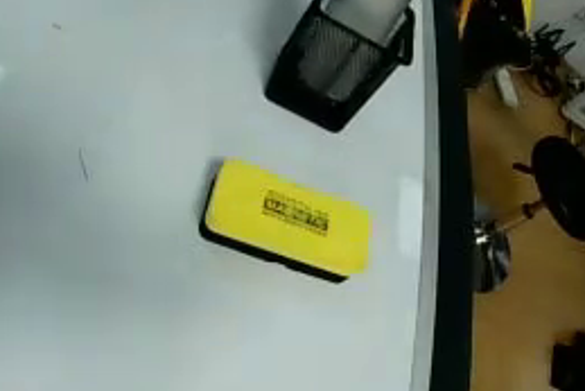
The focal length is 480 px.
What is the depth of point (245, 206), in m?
0.29
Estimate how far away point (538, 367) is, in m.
1.46
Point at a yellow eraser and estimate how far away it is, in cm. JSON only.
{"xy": [260, 213], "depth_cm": 29.6}
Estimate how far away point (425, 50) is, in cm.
50.6
